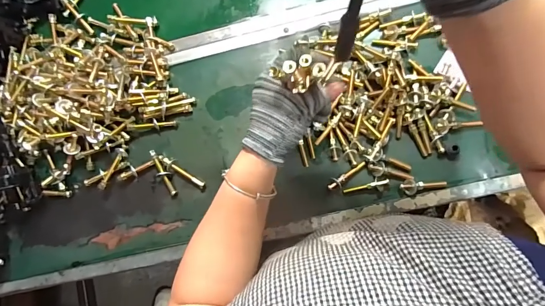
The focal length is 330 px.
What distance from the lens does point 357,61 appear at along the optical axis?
46.8 centimetres

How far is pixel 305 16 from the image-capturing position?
48.3 centimetres

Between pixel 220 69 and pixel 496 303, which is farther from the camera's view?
pixel 220 69

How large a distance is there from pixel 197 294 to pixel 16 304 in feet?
3.740

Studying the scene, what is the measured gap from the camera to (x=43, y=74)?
1.630 ft

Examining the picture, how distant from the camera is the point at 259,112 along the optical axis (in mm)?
332

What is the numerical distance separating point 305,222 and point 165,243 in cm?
20.7

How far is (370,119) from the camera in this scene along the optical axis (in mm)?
461

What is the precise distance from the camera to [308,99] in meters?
0.334

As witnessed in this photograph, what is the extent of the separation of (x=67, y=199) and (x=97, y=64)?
0.209m

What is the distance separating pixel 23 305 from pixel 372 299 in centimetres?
134.5

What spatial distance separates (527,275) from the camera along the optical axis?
0.212m

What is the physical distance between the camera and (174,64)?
510mm

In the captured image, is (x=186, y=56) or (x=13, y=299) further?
(x=13, y=299)

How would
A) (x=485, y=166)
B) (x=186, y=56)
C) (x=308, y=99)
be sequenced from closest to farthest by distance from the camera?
(x=308, y=99) → (x=485, y=166) → (x=186, y=56)

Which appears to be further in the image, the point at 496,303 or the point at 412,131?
the point at 412,131

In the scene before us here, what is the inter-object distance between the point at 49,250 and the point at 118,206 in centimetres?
12.1

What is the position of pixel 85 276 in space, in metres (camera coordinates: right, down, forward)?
(-0.280, 0.185, 0.496)

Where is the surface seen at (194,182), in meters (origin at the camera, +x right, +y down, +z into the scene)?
(-0.113, 0.042, 0.479)

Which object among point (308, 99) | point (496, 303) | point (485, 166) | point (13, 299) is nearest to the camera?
point (496, 303)

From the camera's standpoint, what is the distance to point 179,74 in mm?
511

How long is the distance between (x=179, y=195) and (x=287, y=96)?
254 millimetres

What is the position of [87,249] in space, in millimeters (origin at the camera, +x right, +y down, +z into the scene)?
(-281, 146, 502)
